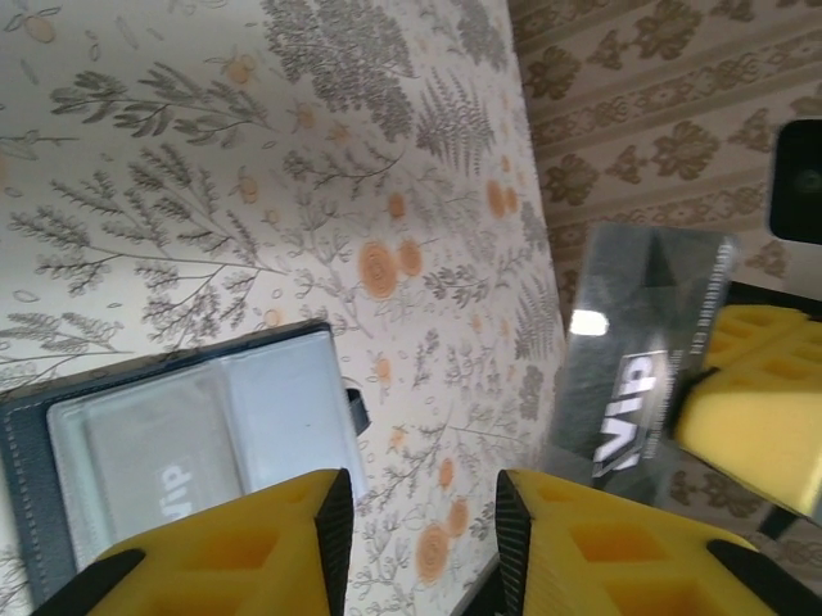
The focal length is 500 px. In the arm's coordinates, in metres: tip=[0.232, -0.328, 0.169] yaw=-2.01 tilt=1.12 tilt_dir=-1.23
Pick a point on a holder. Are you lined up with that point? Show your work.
Holder: pixel (21, 451)
Spot straight below the gripper: (83, 465)
Gap right in the image ≈ -0.018 m
Gap up in the image ≈ 0.006 m
Image right, in the arm's axes = (cos(yaw), sin(yaw)) = (cos(-2.01), sin(-2.01)) = (-0.425, -0.905)
Image up, in the arm's axes = (-sin(yaw), cos(yaw)) = (0.905, -0.425)
Move = gap right * image right + gap up * image up = -0.018 * (-0.425, -0.905) + 0.006 * (0.905, -0.425) = (0.013, 0.014) m
New position = tip + move = (0.232, -0.328) + (0.013, 0.014) = (0.245, -0.314) m
Distance to move = sqrt(0.013^2 + 0.014^2) = 0.019 m
Lined up (within 0.02 m)? 0.019 < 0.02, so yes
